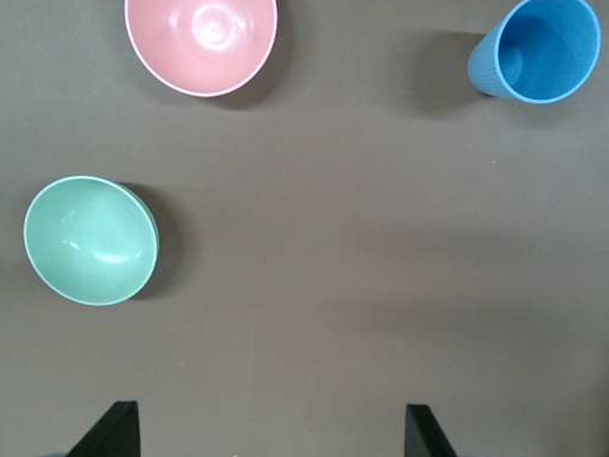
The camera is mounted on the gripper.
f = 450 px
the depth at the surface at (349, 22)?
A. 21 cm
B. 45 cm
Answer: B
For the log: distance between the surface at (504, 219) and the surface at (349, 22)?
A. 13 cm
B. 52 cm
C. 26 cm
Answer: C
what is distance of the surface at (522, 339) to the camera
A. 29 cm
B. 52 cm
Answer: B
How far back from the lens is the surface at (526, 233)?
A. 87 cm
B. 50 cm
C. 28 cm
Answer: B
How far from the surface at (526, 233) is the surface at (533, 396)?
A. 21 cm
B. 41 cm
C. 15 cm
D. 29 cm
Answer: A
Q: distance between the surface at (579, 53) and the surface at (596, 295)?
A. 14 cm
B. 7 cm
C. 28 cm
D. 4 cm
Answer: C
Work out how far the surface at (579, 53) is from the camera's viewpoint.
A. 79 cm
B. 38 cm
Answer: B
